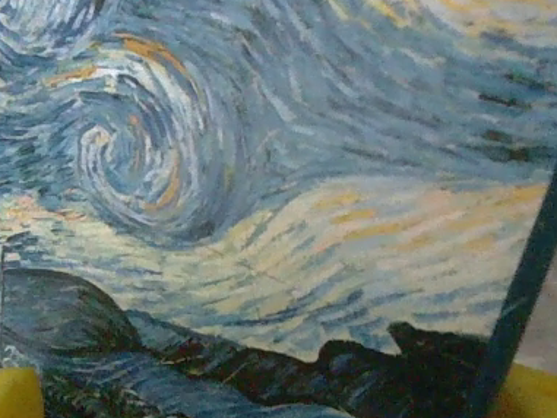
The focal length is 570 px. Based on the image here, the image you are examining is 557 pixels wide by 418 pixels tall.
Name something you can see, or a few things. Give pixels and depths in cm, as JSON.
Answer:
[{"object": "starry night painting", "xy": [215, 119], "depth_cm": 6.4}]

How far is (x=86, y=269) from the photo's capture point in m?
0.081

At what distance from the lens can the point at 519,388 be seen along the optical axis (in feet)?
0.273

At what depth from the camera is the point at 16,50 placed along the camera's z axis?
0.078 metres

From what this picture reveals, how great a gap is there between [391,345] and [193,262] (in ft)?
0.084

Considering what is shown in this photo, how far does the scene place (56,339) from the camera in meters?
0.088

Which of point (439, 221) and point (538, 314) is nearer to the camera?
point (439, 221)

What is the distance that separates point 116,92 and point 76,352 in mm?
41

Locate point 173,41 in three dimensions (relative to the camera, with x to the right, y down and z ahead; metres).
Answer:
(-0.012, -0.019, 0.065)

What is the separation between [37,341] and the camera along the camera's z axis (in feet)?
0.296

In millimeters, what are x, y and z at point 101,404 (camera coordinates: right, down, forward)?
(-27, 29, 86)

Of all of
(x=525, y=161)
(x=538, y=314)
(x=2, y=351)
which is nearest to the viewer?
(x=525, y=161)

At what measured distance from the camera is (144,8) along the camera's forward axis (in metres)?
0.065

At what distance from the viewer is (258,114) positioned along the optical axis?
6.2 centimetres

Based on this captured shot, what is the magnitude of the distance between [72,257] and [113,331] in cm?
1.2

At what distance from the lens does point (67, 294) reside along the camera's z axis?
0.278 feet

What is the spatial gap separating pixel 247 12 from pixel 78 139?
0.104 feet

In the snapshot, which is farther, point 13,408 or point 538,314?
point 538,314
